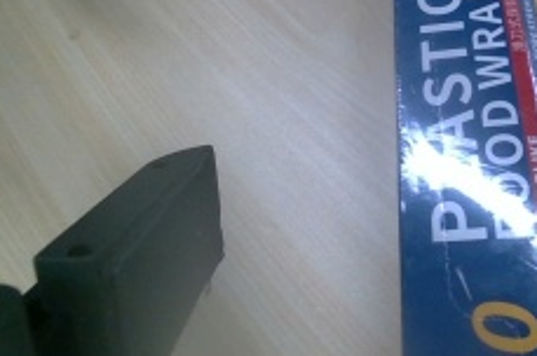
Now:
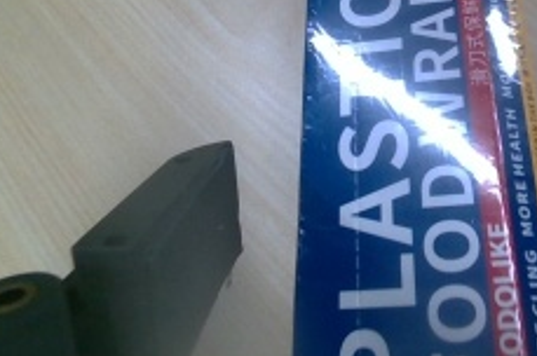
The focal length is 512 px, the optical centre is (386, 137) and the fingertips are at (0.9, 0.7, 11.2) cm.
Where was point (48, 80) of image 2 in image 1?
[168, 66]
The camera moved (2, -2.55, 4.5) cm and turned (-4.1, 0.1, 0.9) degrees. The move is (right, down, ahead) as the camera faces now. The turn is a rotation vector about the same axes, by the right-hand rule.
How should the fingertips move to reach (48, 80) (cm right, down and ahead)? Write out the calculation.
Same point in image 1: (168, 66)
Lens distortion: small
With the camera's turn undone = (168, 66) rotated by (4.1, -0.1, -0.9) degrees = (163, 32)
Disparity in x = 163 - 48 = 115 px
Pixels from centre = 163 - 386 = -223 px
Depth = (focal length * move right - pixels from centre * move ahead) / disparity = (512 * 2 - (-223) * 4.5) / 115 = (1024 - (-1003.5)) / 115 = 2027.5 / 115 = 17.6 cm
Right of the camera ≈ -11.8 cm
Down from the camera ≈ -2.0 cm
From the fingertips = (right, down, depth) - fingertips = (-11.8, -2.0, 17.6) - (0.9, 0.7, 11.2) = (-12.7, -2.7, 6.4) cm
If I closed now, would that point be between the fingertips? no
